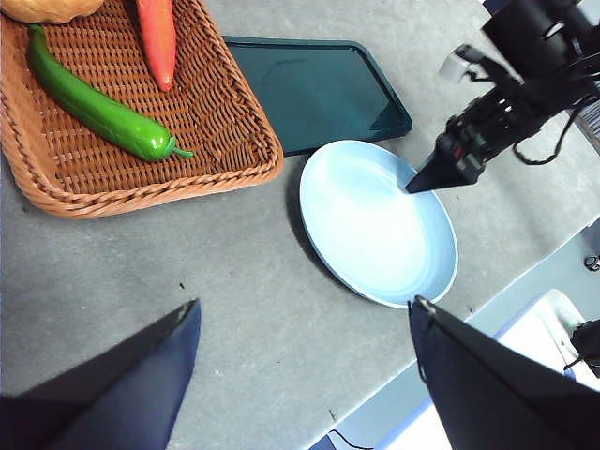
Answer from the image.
Give me the in-plane correction for aiming the gripper at the carrot. Tell me briefly. -> You'd go 13.7cm to the left and 9.4cm up.
Vertical offset of the pepper w.r.t. gripper axis, gripper frame. Tell me briefly. -> 4.3cm up relative to the gripper axis.
Give the horizontal offset in the image from the fingertips to the pepper. Tell me briefly. -> Looks like 16.2cm to the left.
is it lined up with the wicker basket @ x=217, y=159 within 4cm or not -> Nope.
What advance is still needed to bring the fingertips level with the carrot? Tell me briefly. -> That'd be 31.3cm.
How far forward of the tool tip is the wicker basket, along the tool axis? Tell me briefly. -> Estimated 27.2cm.
find the forward offset of the pepper from the fingertips along the gripper's axis
Tell me briefly. -> 22.5cm in the pointing direction.
